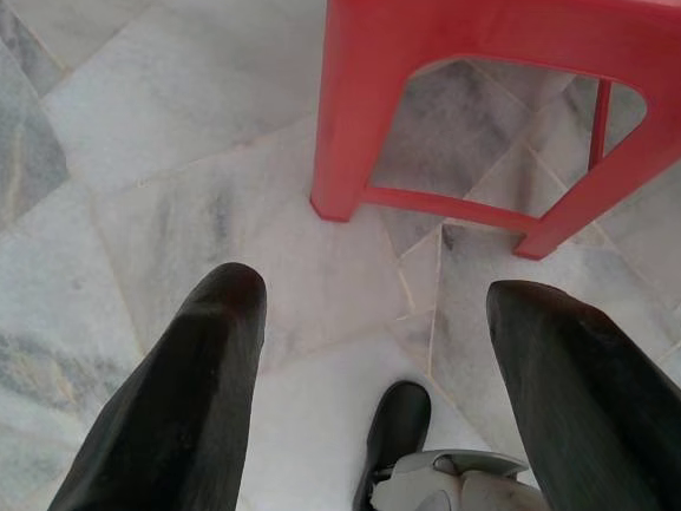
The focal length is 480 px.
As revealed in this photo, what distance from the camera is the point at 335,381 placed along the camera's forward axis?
2.085 ft

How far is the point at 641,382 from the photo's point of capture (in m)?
0.062

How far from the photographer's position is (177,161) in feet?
2.225

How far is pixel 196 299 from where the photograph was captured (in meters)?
0.085

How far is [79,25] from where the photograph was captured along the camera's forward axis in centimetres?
71.2

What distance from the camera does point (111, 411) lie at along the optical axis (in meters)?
0.060

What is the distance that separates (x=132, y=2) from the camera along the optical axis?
2.348 ft

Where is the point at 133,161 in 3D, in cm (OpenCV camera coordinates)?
(-29.1, -13.3, 68.0)

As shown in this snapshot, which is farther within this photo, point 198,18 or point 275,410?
point 198,18

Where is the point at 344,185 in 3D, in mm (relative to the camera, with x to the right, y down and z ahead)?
(4, -73, 507)

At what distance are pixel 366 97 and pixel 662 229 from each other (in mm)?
557

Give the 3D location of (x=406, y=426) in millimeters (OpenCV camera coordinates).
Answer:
(83, 215, 600)

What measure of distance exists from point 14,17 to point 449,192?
689 millimetres

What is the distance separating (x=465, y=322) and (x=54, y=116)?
64.9 cm

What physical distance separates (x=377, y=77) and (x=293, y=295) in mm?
398

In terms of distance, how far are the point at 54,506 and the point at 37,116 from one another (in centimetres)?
79.1

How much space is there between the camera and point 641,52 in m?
0.244

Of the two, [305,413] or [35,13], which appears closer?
[305,413]

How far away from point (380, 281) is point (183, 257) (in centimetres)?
27.1

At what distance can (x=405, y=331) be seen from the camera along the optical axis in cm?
64.4
